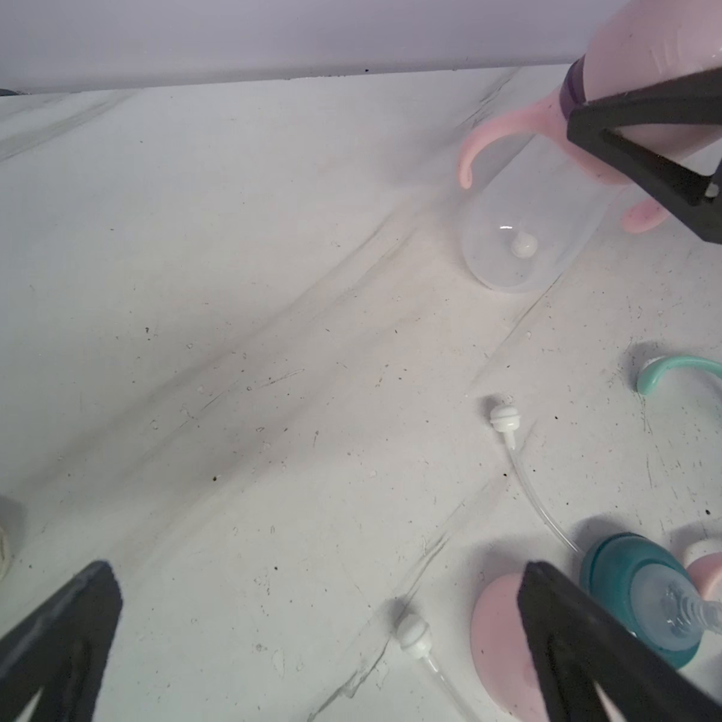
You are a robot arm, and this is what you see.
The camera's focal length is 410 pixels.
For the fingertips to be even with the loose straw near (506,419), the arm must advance 159 mm.
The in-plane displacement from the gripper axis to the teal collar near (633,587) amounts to 171 mm right and 122 mm down.
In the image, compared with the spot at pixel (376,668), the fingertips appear higher.
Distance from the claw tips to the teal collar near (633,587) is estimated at 226 mm.
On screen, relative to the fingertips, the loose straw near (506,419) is higher.
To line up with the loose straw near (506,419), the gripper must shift right.
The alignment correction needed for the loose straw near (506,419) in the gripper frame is 119 mm right and 68 mm down.
